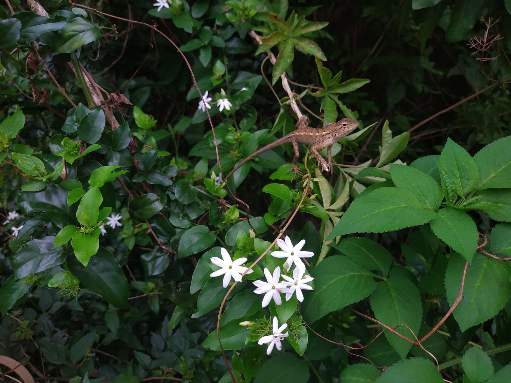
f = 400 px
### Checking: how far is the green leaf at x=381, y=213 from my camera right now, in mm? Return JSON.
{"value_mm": 461}

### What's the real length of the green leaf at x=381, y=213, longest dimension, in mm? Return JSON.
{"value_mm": 125}

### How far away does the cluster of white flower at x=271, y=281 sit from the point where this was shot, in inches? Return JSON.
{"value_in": 17.5}

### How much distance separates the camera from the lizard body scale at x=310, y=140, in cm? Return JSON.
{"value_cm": 68.0}

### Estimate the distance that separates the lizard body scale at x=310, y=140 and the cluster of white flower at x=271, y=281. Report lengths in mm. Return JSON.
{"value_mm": 311}

